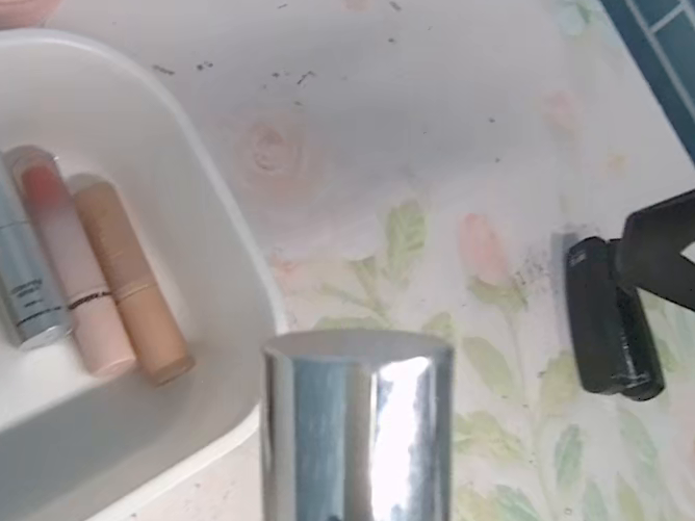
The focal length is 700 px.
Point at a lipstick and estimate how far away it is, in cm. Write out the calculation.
Position in the image: (52, 209)
Edge pixels: (30, 147), (115, 374)
Size in the image = √((115 - 30)² + (374 - 147)²) = 242 px
Physical size ≈ 10.1 cm
Depth = focal length × physical size / size in the image = 700 × 10.1 / 242 = 29.2 cm
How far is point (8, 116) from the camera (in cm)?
28.5
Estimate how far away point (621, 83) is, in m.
0.642
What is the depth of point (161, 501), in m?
0.294
